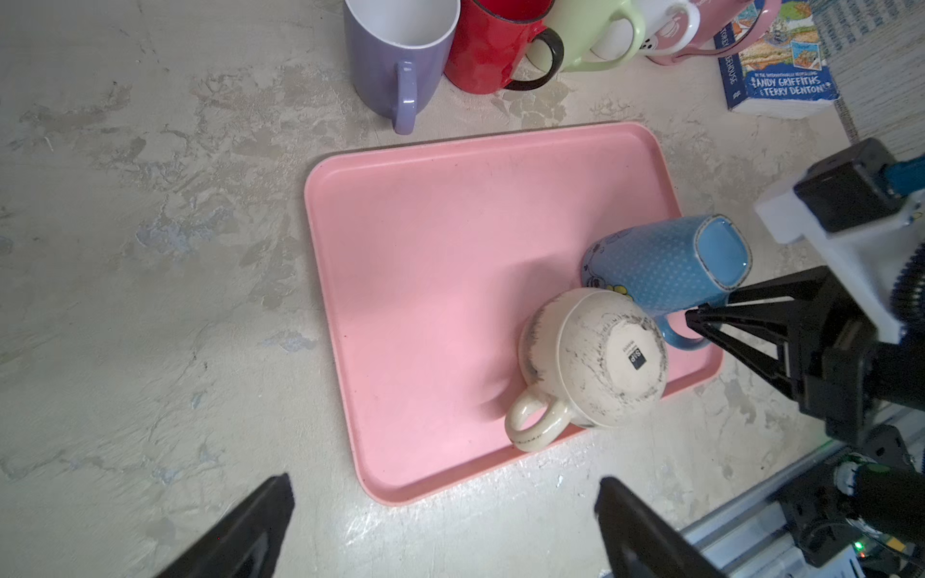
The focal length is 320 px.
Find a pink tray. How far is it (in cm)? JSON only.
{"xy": [454, 231], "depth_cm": 30.2}
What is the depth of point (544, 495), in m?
0.283
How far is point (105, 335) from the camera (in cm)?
23.2
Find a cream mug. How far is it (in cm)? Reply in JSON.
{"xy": [592, 360], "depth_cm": 21.7}
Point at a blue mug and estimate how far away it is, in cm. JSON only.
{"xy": [679, 263], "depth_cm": 24.2}
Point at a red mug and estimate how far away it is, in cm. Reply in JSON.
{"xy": [499, 27], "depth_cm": 25.6}
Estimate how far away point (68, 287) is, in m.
0.232
